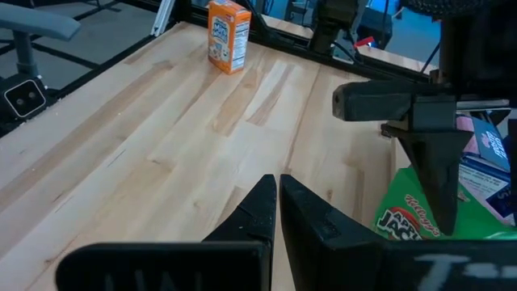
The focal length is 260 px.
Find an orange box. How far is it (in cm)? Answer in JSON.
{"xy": [229, 15], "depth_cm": 47.1}
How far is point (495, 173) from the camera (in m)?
0.208
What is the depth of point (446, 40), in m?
0.153
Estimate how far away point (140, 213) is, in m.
0.312
